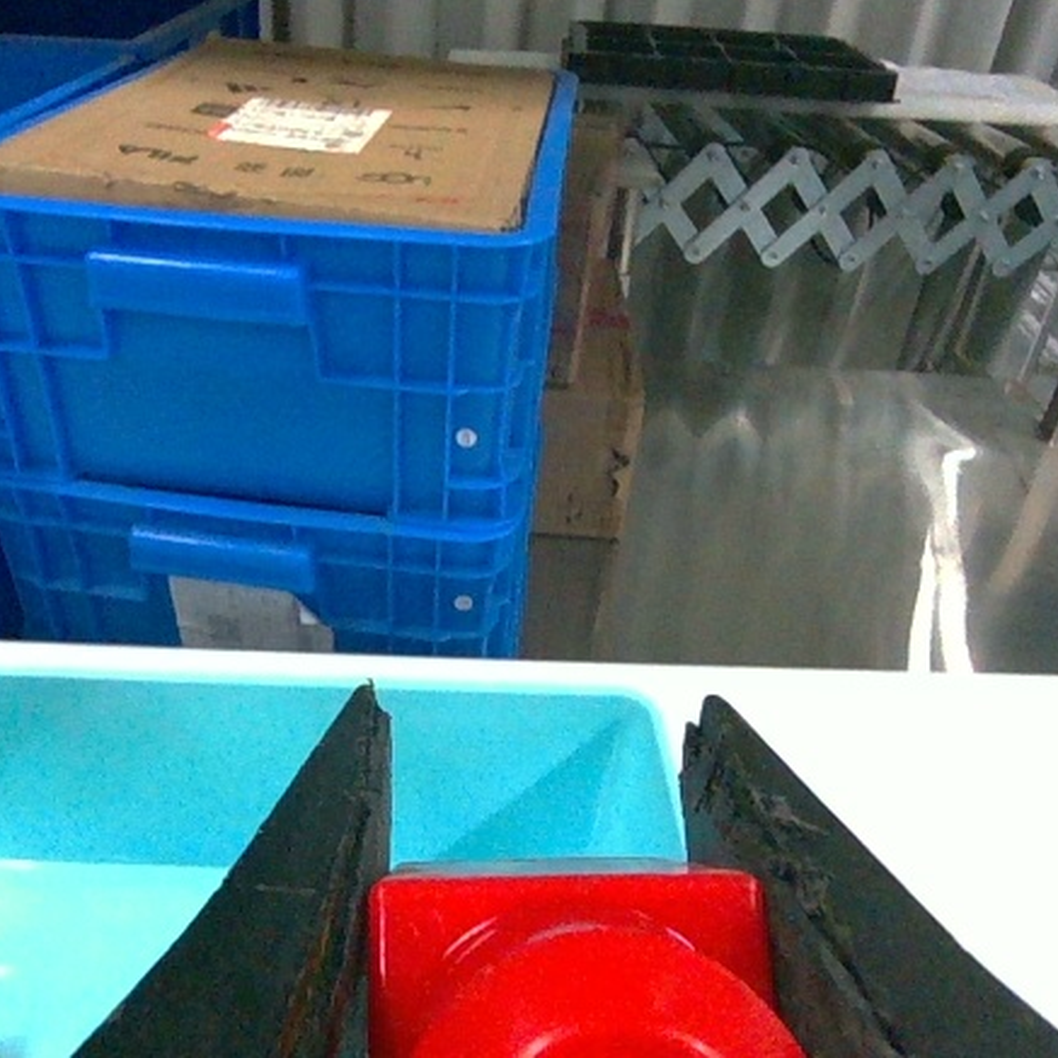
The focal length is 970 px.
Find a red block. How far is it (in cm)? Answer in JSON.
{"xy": [541, 959], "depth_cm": 6.6}
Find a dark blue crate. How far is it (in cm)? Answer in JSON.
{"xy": [95, 550], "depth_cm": 55.8}
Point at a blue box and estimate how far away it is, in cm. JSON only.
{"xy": [13, 838], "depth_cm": 38.7}
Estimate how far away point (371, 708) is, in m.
0.091
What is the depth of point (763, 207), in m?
1.324
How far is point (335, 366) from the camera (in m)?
0.474
